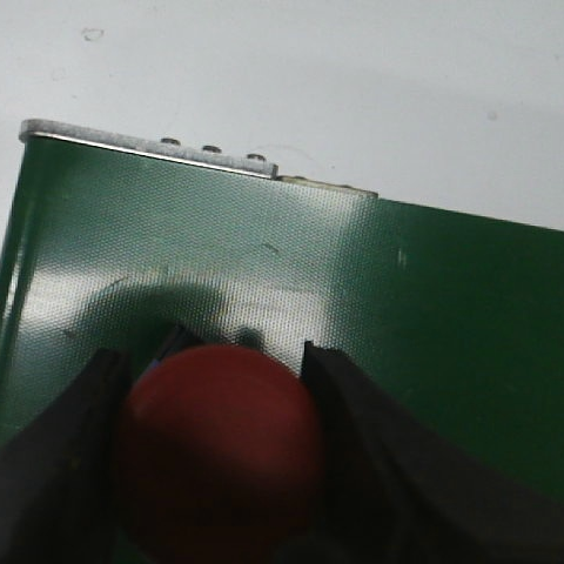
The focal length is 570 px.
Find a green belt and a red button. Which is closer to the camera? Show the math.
Green belt: at (423, 306), depth: about 17.7 cm
Red button: at (219, 452), depth: about 10.2 cm
Compare the depths: 10.2 < 17.7
Closer: red button
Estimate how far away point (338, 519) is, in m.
0.10
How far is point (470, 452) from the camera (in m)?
0.17
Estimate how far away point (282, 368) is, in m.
0.12
